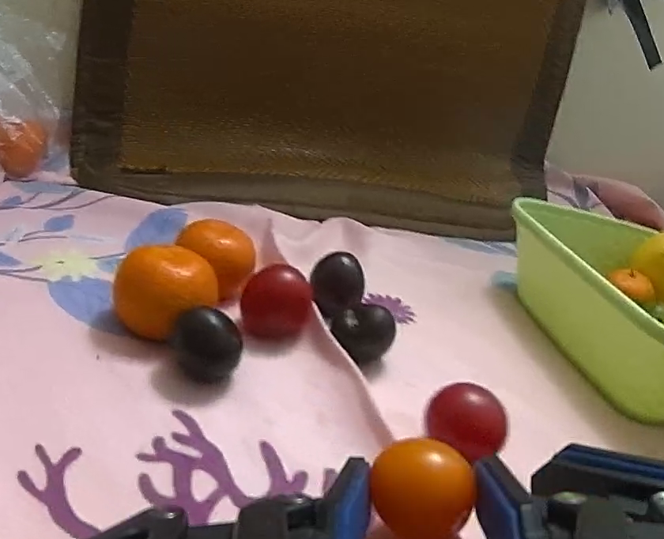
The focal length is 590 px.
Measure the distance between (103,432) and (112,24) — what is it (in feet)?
0.944

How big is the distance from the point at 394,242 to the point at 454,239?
0.081 metres

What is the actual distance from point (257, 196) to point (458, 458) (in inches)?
10.26

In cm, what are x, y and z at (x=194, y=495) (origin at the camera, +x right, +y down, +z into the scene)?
(-4.1, 6.3, 15.6)

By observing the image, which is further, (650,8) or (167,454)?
(650,8)

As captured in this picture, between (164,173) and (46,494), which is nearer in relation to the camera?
(46,494)

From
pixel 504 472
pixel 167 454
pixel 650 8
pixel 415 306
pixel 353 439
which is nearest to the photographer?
pixel 504 472

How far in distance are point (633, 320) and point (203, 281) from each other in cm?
17.1

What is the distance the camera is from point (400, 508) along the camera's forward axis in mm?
131

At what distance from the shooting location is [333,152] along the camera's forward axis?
0.426m

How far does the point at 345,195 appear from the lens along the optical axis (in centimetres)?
39.3

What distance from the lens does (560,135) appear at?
0.504m

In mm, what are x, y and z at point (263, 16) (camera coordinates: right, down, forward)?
(-51, -169, 370)

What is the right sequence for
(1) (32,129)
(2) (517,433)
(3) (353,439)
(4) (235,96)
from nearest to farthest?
(3) (353,439)
(2) (517,433)
(1) (32,129)
(4) (235,96)

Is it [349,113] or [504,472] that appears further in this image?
[349,113]

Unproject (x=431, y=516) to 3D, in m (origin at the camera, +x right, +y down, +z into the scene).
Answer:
(0.022, 0.058, 0.129)

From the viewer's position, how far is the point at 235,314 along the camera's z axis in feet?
0.795

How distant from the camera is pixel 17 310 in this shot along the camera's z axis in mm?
211

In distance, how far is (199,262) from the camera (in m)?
0.220

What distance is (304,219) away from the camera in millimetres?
370

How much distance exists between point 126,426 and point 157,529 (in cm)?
9.3

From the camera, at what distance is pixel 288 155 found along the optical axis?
41.2 cm

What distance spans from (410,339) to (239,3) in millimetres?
253
